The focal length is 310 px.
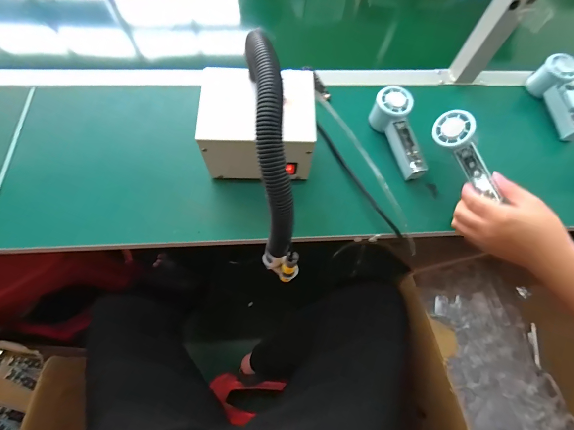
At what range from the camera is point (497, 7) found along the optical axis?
0.472 meters

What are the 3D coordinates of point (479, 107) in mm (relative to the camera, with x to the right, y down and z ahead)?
(391, -218, 612)

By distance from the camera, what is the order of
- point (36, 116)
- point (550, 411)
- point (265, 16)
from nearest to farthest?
1. point (36, 116)
2. point (550, 411)
3. point (265, 16)

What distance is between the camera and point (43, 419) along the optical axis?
2.268 ft

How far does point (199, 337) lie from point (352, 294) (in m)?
0.718

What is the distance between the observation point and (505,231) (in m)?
0.389

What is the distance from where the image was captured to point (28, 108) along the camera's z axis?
53.8 centimetres

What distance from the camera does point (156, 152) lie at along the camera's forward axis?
685 millimetres

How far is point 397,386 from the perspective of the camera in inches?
21.62

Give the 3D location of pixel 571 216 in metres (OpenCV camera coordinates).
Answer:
(0.528, 0.002, 0.564)

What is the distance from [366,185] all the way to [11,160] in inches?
22.52

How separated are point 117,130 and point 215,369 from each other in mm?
869

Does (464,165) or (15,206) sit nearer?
(464,165)

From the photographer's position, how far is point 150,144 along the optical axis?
664 mm

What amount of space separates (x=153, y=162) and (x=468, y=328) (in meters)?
0.886

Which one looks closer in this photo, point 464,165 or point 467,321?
point 464,165

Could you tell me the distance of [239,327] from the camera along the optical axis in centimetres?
114.6

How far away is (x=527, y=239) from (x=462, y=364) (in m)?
0.544

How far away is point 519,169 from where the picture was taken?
0.592 m

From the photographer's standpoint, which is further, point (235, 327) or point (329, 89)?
point (235, 327)

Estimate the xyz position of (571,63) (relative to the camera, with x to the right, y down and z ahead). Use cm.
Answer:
(51.6, -27.5, 54.3)

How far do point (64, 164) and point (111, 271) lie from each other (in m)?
0.524

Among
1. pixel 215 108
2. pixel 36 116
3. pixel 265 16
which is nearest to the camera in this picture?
pixel 215 108
